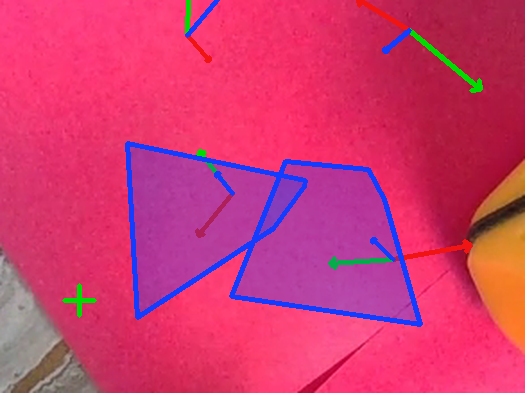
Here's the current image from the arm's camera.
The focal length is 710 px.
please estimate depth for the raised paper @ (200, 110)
89 mm.
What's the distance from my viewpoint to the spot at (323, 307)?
95 mm.
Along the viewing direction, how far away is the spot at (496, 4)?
100 mm.
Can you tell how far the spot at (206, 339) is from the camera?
91 mm.
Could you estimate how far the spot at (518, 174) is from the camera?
97 mm.
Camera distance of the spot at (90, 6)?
85 mm.
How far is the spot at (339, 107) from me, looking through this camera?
94 mm.
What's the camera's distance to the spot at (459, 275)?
101 mm.
